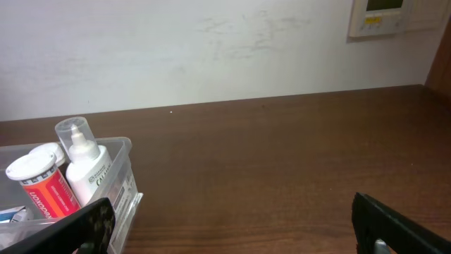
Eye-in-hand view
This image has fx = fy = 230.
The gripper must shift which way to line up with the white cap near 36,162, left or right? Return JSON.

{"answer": "left"}

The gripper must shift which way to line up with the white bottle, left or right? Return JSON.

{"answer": "left"}

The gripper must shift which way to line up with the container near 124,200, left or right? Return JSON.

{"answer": "left"}

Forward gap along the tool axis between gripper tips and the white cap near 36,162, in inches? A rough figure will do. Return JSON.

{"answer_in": 4}

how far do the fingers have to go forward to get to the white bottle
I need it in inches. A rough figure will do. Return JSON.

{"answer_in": 5}

